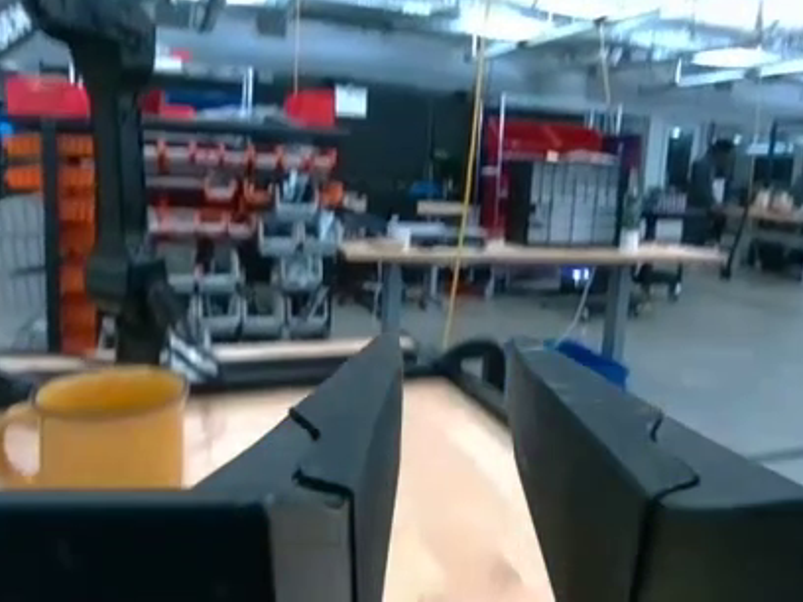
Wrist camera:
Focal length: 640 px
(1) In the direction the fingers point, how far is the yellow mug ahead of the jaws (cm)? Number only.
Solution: 26.8
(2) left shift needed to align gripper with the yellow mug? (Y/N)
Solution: Y.
